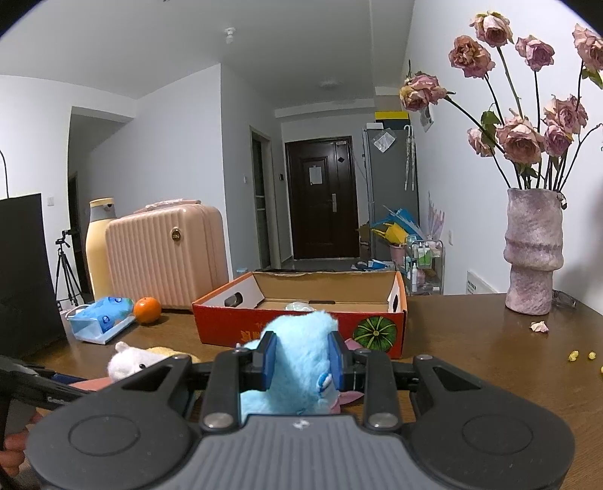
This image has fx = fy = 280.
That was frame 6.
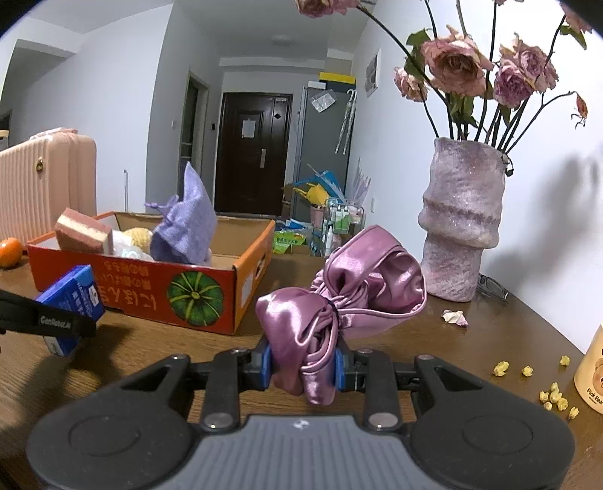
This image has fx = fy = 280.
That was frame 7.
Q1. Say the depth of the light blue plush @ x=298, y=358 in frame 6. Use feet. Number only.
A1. 0.4

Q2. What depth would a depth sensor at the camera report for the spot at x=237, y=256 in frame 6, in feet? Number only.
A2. 10.3

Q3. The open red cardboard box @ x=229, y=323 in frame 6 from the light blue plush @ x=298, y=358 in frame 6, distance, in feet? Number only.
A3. 1.1

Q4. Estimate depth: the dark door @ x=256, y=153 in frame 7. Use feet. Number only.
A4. 14.3

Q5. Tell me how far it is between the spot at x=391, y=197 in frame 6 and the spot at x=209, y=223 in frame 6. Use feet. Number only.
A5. 8.7

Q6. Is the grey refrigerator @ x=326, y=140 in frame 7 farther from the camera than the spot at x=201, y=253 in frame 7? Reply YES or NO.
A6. YES

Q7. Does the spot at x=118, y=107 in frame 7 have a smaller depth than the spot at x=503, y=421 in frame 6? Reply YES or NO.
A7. NO

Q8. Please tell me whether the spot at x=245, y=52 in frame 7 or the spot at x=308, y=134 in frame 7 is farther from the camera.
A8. spot at x=245, y=52 in frame 7

